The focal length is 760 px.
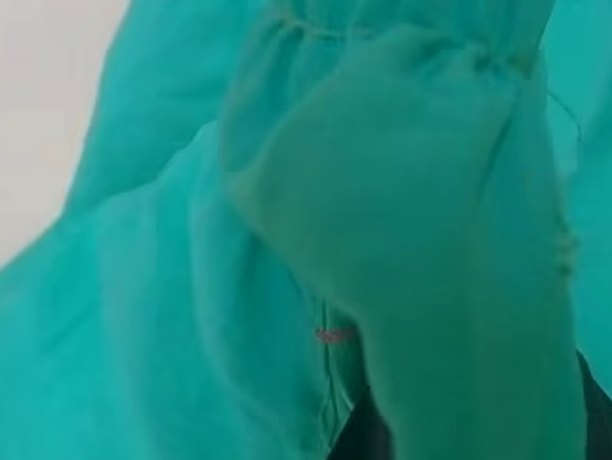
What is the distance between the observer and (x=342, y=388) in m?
0.08

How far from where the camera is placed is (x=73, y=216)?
0.23 meters

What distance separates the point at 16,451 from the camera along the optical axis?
0.20 meters

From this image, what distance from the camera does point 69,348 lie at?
0.20 m

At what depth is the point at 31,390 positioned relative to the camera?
0.20 metres
